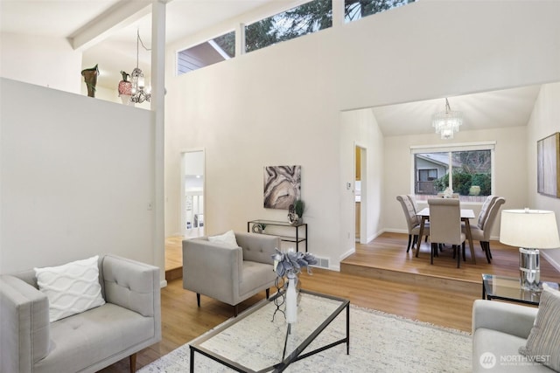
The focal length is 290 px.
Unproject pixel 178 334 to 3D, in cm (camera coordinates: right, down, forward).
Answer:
(-95, 139, 274)

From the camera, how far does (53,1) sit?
3.95m

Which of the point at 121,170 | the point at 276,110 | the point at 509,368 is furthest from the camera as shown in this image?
the point at 276,110

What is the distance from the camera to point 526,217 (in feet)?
7.40

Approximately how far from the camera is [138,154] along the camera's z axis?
3.64 meters

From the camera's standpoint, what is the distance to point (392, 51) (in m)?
4.13

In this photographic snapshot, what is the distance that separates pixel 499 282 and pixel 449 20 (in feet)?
10.6

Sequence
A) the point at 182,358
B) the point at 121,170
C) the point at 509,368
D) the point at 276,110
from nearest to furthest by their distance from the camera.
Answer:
the point at 509,368, the point at 182,358, the point at 121,170, the point at 276,110

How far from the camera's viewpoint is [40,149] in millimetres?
2754

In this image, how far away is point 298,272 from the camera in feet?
6.98

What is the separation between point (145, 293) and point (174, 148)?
4942 millimetres

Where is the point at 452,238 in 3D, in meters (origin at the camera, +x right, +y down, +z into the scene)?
(2.54, 0.77, 4.30)

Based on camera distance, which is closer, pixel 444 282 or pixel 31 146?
pixel 31 146

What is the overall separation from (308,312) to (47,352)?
65.1 inches

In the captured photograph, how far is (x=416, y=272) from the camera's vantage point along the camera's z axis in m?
4.05

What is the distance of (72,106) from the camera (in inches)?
117

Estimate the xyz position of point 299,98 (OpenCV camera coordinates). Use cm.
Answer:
(33, -149, 494)

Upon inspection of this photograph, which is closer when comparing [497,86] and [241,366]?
[241,366]

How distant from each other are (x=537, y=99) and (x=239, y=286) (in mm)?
5826

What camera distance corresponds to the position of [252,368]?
1.66 m

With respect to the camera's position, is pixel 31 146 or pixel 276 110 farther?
pixel 276 110

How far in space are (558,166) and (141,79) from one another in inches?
249

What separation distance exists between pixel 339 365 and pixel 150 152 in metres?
3.18
